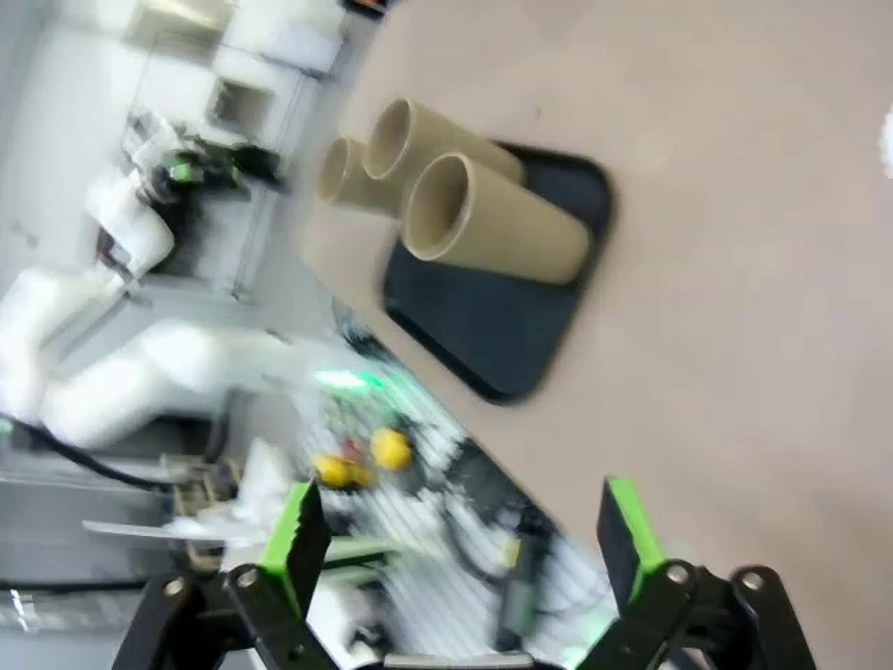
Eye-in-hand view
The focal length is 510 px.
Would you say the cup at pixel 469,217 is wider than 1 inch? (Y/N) Y
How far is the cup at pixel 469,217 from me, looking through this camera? 13.8 inches
